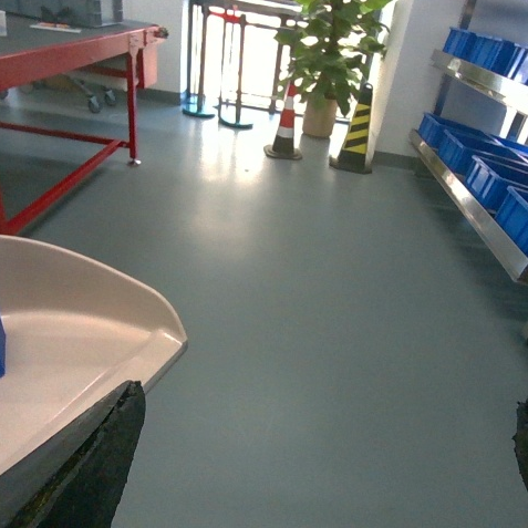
Ignoring sideways offset, the tray seen at (49, 341) is ahead of the fingertips along the approach axis by 15 cm.
Relative to the gripper, the tray seen at (49, 341) is on the left.
